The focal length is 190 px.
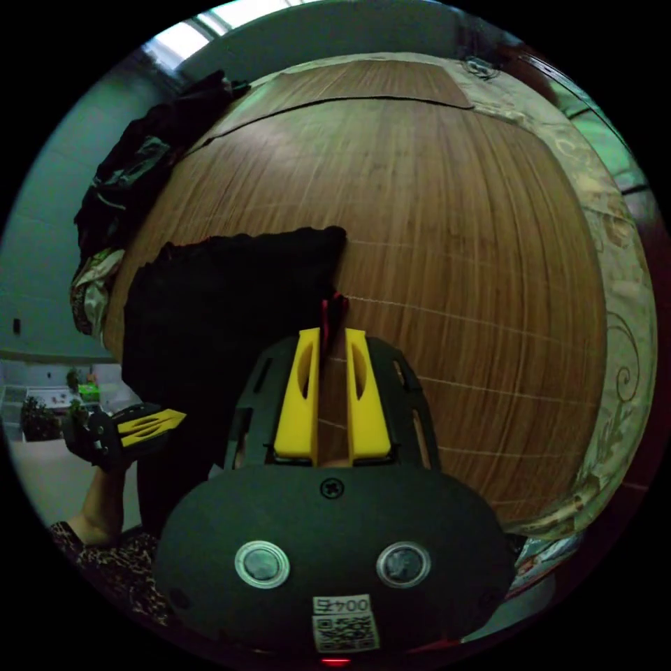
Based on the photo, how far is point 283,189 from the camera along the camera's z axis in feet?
0.741

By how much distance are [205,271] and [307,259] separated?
6.72 inches

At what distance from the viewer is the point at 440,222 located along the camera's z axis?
17.3 cm

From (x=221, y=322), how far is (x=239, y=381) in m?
0.077

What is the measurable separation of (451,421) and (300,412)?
0.160 metres

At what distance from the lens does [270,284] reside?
0.654 ft

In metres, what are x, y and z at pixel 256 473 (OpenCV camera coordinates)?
(-0.024, 0.039, 0.046)

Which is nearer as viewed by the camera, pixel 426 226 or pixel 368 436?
pixel 368 436

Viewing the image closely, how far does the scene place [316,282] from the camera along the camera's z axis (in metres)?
0.185

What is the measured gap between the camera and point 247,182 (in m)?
0.249

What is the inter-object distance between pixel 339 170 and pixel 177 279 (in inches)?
12.34

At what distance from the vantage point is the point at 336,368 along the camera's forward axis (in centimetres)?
19.0

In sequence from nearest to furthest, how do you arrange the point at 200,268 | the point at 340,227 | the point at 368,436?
1. the point at 368,436
2. the point at 340,227
3. the point at 200,268

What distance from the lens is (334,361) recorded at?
0.625ft

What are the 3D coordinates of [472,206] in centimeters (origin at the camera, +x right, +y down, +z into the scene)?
(15.9, -15.7, 16.3)

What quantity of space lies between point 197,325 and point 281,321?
14.2 cm

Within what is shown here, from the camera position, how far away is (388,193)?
188mm

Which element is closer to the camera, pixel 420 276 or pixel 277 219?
pixel 420 276

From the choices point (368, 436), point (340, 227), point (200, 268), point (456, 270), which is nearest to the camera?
point (368, 436)

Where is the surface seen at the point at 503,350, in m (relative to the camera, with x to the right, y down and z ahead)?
(0.164, 0.010, 0.150)

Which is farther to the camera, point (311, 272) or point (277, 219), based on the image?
point (277, 219)

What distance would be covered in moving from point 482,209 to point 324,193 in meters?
0.197

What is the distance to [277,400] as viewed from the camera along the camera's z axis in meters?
0.073
